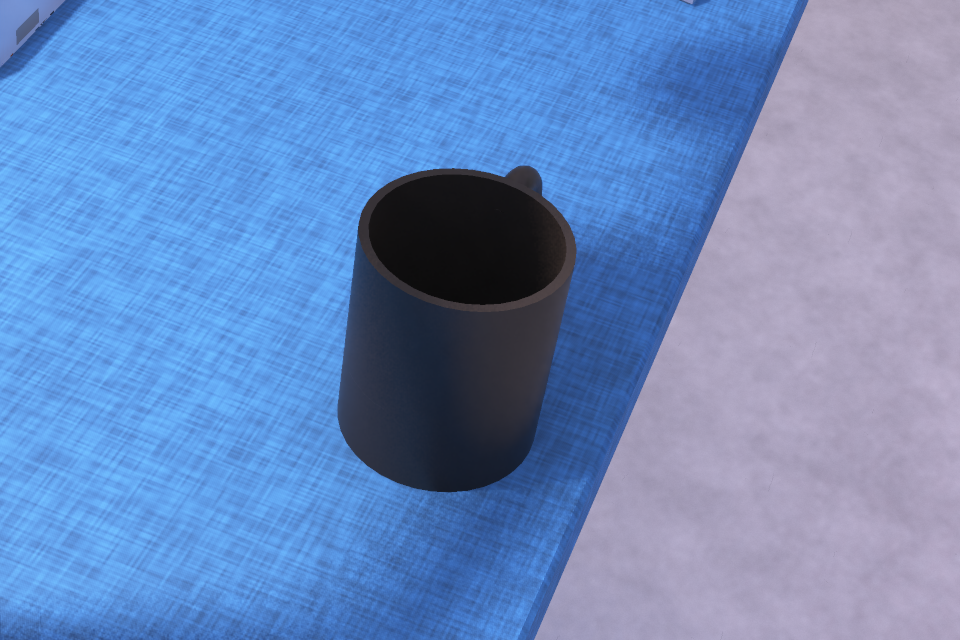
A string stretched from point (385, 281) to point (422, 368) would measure 30mm.
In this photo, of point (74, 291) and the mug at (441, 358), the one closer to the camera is the mug at (441, 358).
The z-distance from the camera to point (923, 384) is 1525mm.
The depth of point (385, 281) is 484mm.
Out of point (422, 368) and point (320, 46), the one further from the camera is point (320, 46).
